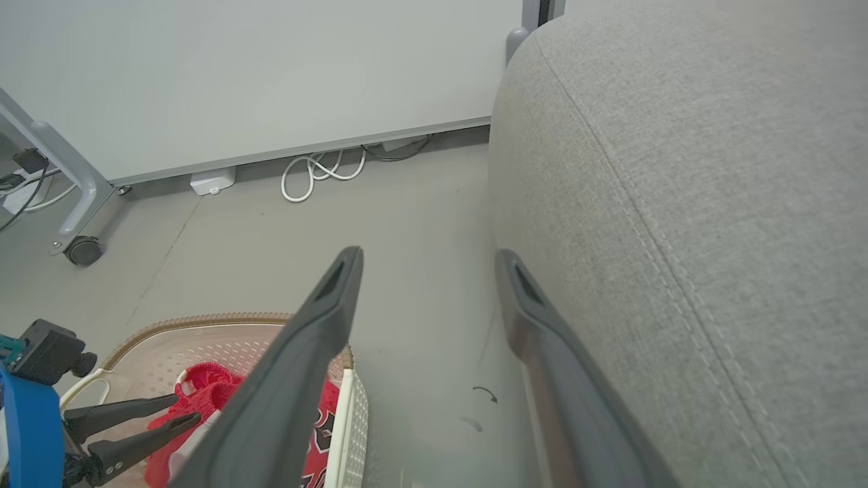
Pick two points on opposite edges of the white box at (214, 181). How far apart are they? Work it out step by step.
Physical span ≈ 9.7 cm
Edges: (191, 186), (234, 178)
Span in pixels = √((234 − 191)² + (186 − 178)²) = 44 px
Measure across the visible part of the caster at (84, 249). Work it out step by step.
Physical span ≈ 6.6 cm
Edges: (72, 262), (96, 238)
Span in pixels = √((96 − 72)² + (262 − 238)²) = 34 px
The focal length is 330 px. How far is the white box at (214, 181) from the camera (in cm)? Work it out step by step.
Distance from the camera = focal length × physical span / span in pixels = 330 × 9.7 / 44 = 72.7 cm
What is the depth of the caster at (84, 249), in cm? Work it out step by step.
Distance from the camera = focal length × physical span / span in pixels = 330 × 6.6 / 34 = 64.1 cm
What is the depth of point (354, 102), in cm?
64.8
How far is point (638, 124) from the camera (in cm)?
18.5
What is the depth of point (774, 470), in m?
0.092
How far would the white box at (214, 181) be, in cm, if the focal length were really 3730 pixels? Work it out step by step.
Distance from the camera = focal length × physical span / span in pixels = 3730 × 9.7 / 44 = 822.3 cm
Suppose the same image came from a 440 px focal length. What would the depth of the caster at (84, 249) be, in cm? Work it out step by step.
Distance from the camera = focal length × physical span / span in pixels = 440 × 6.6 / 34 = 85.4 cm
